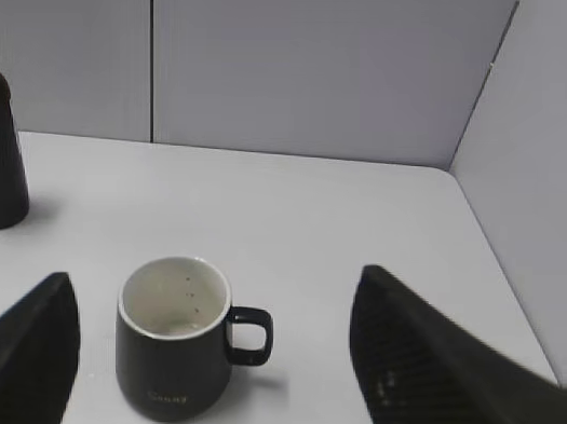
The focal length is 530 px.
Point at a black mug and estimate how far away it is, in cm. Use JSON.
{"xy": [180, 339], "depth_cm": 33.6}
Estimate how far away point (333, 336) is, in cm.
45.5
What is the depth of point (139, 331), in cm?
33.7
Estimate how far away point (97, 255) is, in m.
0.511
